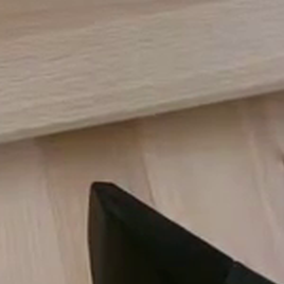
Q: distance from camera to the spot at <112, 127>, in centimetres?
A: ~29.9 centimetres
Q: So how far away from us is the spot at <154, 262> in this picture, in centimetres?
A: ~7.9 centimetres
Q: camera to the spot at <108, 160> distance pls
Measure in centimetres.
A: ~29.4 centimetres
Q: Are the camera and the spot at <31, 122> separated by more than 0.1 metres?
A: yes
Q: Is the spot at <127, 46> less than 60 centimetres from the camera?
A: yes
